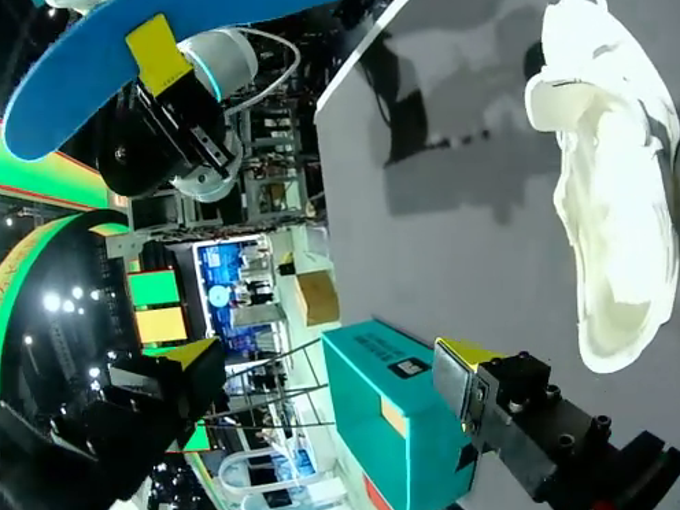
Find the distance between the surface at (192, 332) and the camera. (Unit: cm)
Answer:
Around 612.3cm.
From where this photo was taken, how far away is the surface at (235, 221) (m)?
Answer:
Around 2.192m.
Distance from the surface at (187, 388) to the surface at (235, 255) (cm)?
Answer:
Around 682.8cm.
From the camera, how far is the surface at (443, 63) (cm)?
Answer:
Around 33.1cm.
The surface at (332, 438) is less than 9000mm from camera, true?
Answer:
Yes.
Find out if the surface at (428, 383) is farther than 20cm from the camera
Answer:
Yes.
